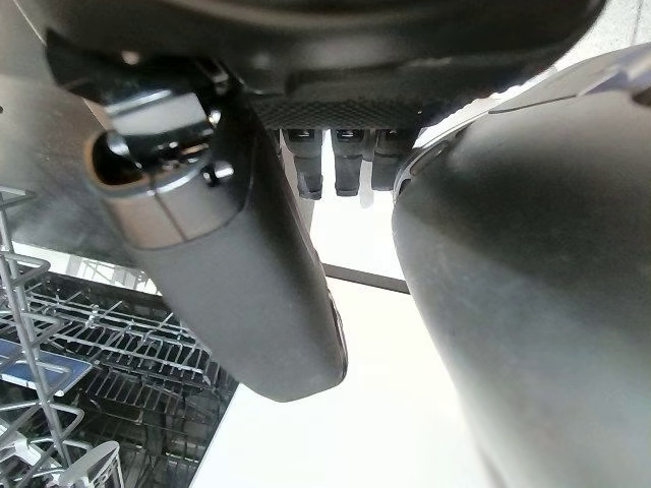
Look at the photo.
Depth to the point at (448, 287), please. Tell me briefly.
The depth is 100 millimeters.
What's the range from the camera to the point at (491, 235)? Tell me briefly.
Its depth is about 92 millimeters.
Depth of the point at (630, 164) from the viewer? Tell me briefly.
It's roughly 73 millimeters from the lens.
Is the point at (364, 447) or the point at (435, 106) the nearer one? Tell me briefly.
The nearer one is the point at (435, 106).
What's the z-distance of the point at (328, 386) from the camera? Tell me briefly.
Maybe 88 millimeters.
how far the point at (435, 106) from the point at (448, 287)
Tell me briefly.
Roughly 57 millimeters in a straight line.
